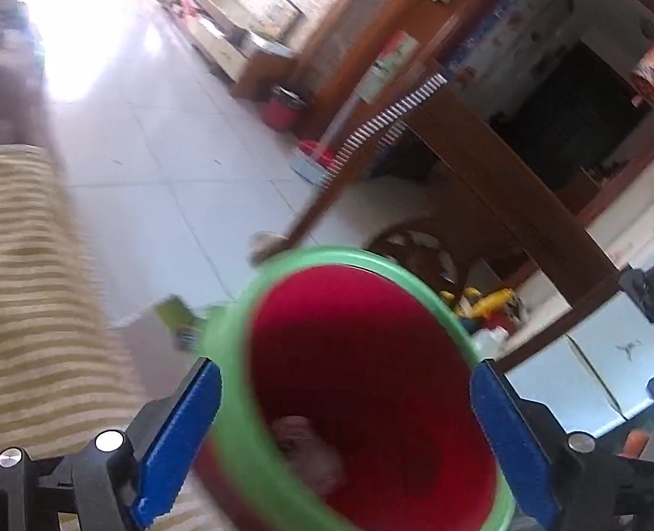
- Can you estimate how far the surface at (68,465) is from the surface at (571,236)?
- about 51.0cm
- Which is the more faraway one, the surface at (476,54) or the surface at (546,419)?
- the surface at (476,54)
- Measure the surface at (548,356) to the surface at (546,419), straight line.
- about 131.8cm
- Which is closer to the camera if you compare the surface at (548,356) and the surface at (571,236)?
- the surface at (571,236)
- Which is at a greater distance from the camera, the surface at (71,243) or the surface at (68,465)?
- the surface at (71,243)
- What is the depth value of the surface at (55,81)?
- about 141.4cm
